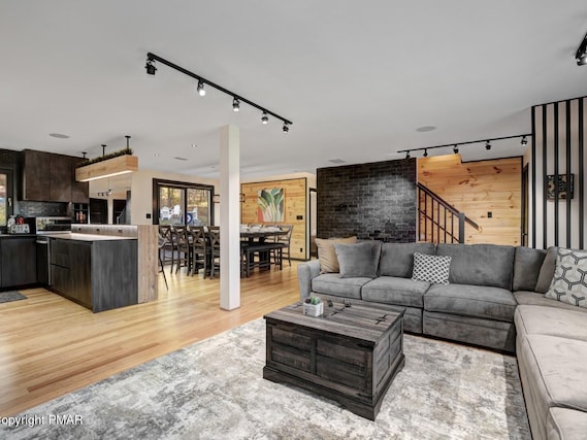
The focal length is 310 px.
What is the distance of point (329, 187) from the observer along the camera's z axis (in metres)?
7.55

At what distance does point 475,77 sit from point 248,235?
4601mm

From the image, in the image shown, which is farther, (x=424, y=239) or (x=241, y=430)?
(x=424, y=239)

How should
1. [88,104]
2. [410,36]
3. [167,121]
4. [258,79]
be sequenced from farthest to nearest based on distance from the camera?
[167,121], [88,104], [258,79], [410,36]

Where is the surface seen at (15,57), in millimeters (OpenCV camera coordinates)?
(-2191, -1286, 2343)

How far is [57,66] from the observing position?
2.50 m

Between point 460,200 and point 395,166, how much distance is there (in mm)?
1846

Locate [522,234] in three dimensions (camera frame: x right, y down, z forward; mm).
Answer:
(4437, 281, 6193)

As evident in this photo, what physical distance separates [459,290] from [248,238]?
15.3 feet

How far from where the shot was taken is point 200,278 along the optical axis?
6035 millimetres

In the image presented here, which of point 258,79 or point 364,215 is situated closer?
point 258,79

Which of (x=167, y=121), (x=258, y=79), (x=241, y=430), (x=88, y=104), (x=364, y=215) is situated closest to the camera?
(x=241, y=430)

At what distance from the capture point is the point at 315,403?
2027 millimetres

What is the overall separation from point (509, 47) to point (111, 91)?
347 centimetres

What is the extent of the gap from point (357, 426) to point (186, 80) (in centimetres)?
300

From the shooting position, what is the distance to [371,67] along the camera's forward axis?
264 cm

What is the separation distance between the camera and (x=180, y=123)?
4.03 metres

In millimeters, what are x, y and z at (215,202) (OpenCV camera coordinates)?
(-2545, -566, 9876)

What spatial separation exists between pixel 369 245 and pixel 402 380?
1.95 meters

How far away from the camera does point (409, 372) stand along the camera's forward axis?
2.47 meters

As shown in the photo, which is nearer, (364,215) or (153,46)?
(153,46)

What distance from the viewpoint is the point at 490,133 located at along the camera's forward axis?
4.71 meters

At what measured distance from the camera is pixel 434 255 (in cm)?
382
